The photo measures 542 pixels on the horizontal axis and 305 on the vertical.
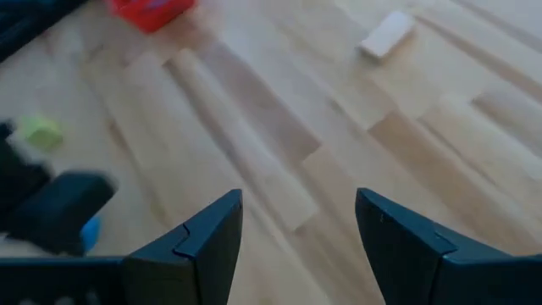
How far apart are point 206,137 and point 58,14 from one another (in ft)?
1.20

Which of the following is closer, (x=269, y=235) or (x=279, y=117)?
(x=269, y=235)

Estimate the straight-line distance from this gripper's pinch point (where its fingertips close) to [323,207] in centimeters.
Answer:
16.5

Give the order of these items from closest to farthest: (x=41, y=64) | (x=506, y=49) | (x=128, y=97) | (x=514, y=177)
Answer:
1. (x=514, y=177)
2. (x=506, y=49)
3. (x=128, y=97)
4. (x=41, y=64)

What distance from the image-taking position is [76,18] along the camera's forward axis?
44.2 cm

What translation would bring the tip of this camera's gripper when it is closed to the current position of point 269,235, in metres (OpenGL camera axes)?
(-0.017, -0.062, -0.159)

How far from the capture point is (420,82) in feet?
0.94

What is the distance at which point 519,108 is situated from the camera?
0.26 meters

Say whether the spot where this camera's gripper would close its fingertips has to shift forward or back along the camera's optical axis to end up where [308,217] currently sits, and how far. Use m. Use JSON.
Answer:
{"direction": "forward", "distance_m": 0.157}

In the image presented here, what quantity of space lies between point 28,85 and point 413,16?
1.796ft

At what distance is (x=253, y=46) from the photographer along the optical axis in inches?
13.69

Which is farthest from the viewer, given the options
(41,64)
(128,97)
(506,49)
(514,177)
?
(41,64)

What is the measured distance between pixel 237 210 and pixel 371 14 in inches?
12.74

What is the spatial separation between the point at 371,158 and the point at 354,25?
0.17 m

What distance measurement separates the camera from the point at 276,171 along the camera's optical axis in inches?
11.33

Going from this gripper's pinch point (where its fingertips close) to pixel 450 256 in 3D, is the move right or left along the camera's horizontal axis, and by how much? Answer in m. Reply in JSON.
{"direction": "right", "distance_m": 0.026}

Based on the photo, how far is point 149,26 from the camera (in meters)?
0.38

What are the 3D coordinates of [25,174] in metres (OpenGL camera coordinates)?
(-0.200, -0.017, -0.216)

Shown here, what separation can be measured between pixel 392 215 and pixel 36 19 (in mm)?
592

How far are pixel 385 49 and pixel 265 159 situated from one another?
17.4 centimetres

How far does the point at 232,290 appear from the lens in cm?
25.9

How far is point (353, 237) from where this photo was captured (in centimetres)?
25.2

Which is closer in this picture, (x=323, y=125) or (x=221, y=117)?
(x=323, y=125)

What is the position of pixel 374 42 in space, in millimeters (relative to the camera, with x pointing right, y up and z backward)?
(107, 120, -297)

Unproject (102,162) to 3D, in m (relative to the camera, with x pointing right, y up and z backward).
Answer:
(-0.217, -0.011, -0.338)

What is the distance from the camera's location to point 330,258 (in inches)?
9.84

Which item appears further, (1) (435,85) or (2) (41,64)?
(2) (41,64)
